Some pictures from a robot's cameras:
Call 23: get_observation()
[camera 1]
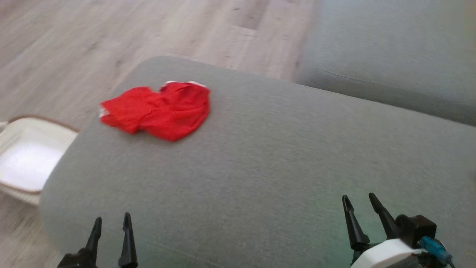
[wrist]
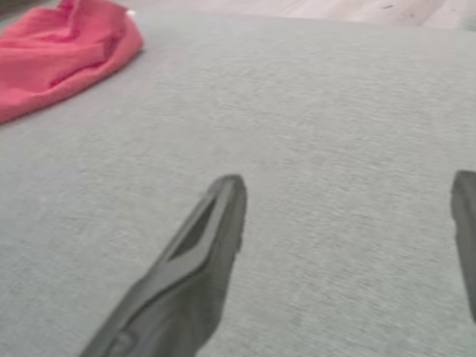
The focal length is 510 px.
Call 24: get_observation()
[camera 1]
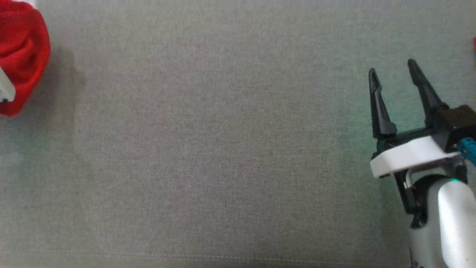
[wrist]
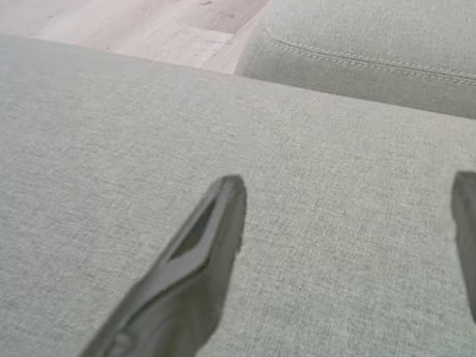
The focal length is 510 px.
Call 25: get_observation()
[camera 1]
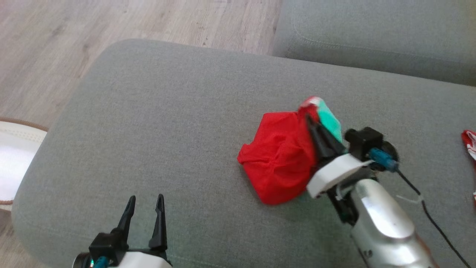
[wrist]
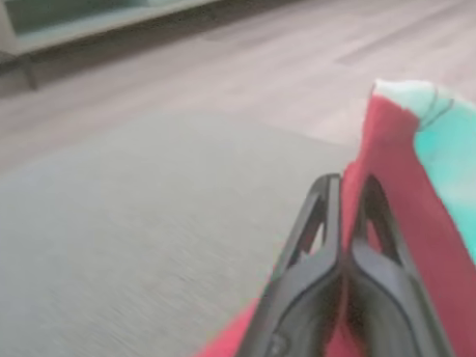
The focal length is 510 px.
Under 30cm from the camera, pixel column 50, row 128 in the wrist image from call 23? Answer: Nope.
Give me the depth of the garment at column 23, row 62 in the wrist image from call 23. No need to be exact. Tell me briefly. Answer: About 43cm.
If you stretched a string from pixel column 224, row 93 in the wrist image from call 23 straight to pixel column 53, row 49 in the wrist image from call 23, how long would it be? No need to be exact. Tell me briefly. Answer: About 15cm, straight-line.
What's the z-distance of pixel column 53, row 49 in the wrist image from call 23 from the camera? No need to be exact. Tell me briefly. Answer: Looks like 44cm.
